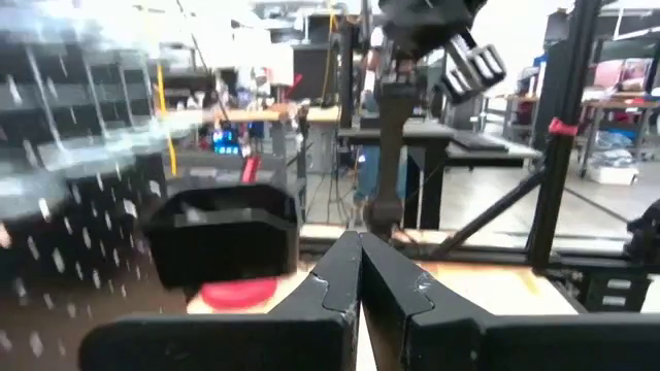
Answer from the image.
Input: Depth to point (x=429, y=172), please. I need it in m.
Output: Its depth is about 1.382 m.
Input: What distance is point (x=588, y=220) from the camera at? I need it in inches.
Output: It's roughly 124.3 in from the lens.
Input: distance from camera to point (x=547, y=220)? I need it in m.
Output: 0.740 m from the camera.
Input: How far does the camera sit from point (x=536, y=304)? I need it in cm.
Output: I'd estimate 63.9 cm.
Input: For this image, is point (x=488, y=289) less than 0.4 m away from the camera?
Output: Nope
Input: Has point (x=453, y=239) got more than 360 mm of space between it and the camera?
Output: Yep
